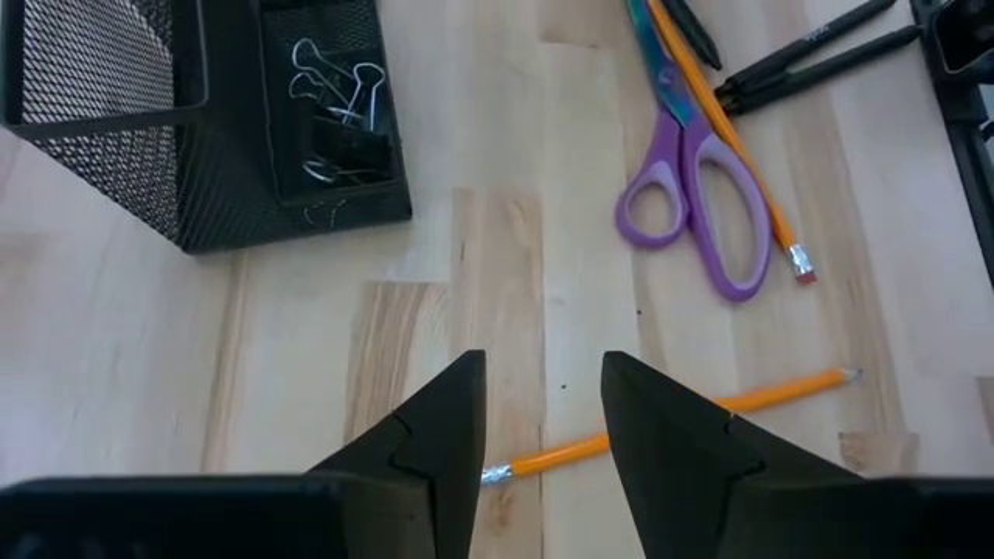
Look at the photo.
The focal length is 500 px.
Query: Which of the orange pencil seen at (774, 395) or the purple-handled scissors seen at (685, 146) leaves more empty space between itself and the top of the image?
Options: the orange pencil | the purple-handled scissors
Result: the orange pencil
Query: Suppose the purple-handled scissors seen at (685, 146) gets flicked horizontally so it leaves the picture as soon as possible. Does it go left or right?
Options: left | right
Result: right
